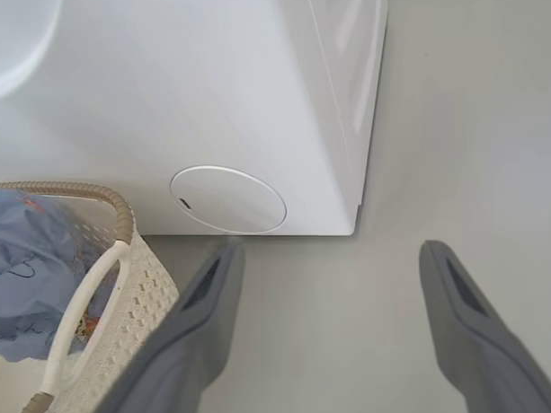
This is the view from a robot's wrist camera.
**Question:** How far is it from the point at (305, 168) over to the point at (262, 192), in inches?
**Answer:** 2.2 in.

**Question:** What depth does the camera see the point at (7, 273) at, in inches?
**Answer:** 13.1 in.

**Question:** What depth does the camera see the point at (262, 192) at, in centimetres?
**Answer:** 39.0 cm.

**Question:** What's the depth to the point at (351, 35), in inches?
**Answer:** 15.4 in.

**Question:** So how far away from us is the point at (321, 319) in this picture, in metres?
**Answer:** 0.403 m.

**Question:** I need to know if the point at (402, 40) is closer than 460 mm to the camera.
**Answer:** No.

